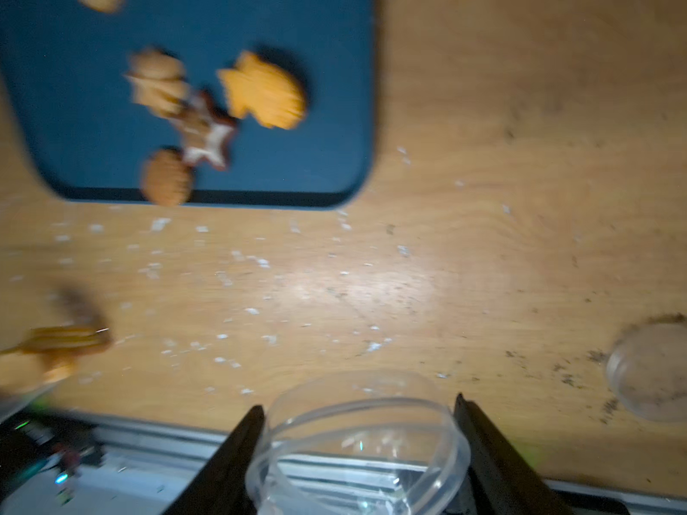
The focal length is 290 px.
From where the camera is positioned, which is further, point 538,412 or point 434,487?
point 538,412

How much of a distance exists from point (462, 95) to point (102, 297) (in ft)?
1.266

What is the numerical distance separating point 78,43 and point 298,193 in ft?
0.650

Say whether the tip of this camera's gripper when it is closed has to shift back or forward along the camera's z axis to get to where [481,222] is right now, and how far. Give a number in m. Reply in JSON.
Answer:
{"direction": "forward", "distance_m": 0.100}

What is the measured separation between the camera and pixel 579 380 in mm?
214

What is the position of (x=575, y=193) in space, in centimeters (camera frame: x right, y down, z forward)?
(14.7, -3.8, 17.6)

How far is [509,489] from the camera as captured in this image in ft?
0.208

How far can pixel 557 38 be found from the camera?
154 mm

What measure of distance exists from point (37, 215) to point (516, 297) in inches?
17.79

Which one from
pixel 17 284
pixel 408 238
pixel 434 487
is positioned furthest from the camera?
pixel 17 284

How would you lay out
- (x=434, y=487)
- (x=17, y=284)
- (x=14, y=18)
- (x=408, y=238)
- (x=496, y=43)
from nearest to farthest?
(x=434, y=487), (x=496, y=43), (x=408, y=238), (x=14, y=18), (x=17, y=284)

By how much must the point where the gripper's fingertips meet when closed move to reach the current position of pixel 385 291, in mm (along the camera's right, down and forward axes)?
(29, -25, 136)

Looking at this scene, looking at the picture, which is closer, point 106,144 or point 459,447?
point 459,447

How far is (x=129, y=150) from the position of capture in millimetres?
248

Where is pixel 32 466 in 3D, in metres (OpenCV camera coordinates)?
(-0.409, 0.256, 0.404)

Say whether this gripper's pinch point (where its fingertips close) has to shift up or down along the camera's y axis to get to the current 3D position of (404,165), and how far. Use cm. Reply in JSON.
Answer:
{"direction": "up", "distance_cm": 10.9}

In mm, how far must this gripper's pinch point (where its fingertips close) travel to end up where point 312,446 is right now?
29

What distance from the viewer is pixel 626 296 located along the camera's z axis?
0.613ft

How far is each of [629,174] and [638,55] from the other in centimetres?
6.0

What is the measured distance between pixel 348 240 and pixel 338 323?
0.238 feet

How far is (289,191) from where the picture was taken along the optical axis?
0.223 meters

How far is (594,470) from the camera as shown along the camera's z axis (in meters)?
0.237

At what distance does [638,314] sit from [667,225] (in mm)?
58

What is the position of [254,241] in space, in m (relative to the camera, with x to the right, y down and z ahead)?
(-0.074, -0.013, 0.249)

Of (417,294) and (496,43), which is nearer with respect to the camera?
(496,43)

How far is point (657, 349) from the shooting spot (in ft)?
0.630

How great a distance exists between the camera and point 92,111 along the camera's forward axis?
24.4 cm
